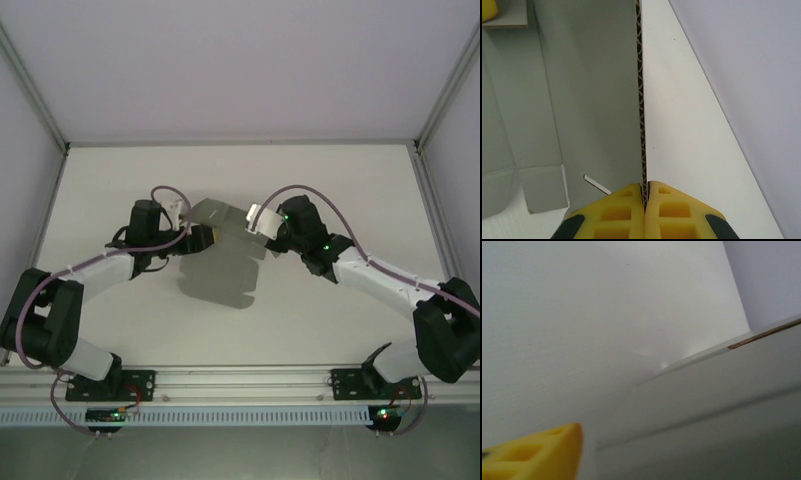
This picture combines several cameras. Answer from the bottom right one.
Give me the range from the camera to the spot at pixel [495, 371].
139 millimeters
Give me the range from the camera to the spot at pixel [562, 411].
165 millimeters
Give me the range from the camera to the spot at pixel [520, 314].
159 millimeters
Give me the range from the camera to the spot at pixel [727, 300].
529 millimeters
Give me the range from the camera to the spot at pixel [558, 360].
173 millimeters
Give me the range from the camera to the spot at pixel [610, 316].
226 millimeters
